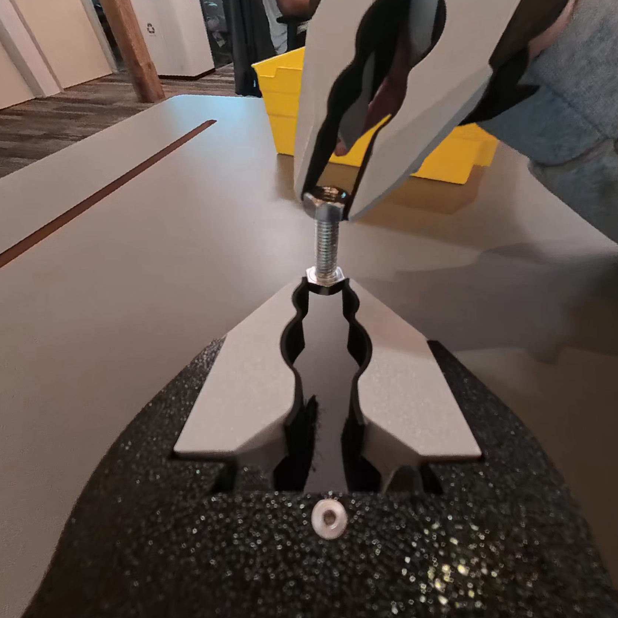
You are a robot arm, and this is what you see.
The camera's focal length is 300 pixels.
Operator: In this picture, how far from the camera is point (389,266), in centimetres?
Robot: The camera is 26.3cm from point (389,266).
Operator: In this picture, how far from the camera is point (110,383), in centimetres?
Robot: Around 20.2cm.
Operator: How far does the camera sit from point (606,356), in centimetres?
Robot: It's roughly 18.8cm from the lens.
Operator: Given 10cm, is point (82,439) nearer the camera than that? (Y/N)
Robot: N
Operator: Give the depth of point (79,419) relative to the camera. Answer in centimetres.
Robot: The camera is 18.6cm from point (79,419).
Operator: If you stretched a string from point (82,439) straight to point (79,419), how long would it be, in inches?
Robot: The distance is about 0.5in.
